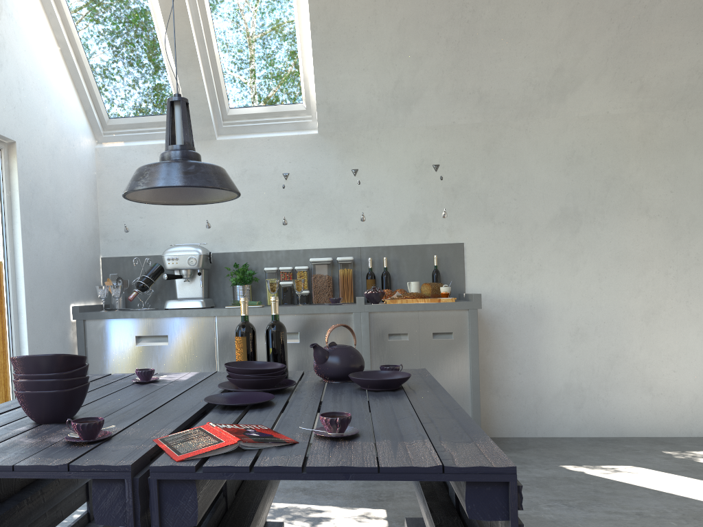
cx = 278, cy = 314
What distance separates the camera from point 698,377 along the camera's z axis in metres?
4.35

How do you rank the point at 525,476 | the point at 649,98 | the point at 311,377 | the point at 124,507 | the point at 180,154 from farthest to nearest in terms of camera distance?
the point at 649,98 > the point at 525,476 > the point at 311,377 > the point at 180,154 > the point at 124,507

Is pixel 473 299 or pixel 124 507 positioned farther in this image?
pixel 473 299

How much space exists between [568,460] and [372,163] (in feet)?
8.14

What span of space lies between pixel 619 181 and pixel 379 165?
1.73m

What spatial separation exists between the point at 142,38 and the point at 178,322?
6.75 feet

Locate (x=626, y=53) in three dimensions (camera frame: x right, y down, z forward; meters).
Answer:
(2.35, -1.74, 4.01)

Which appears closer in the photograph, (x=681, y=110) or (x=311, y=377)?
(x=311, y=377)

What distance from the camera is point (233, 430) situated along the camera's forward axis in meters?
1.52

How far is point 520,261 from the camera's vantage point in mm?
4469

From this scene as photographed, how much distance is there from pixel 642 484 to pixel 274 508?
2.09m

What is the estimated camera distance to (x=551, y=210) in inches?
174

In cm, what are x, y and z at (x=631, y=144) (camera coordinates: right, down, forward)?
(257, -123, 434)

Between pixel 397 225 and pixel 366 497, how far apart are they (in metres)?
2.14

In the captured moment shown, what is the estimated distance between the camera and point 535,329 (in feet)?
14.7

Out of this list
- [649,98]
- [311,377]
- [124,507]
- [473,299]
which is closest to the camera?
[124,507]

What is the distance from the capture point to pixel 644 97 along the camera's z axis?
423cm

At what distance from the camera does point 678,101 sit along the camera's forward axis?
4238 mm

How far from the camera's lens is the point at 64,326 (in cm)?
421

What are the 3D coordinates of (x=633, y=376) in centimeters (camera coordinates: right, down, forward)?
(261, 45, 441)

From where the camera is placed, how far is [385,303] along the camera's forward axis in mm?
4166

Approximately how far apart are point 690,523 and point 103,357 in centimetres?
359

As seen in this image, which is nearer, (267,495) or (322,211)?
(267,495)
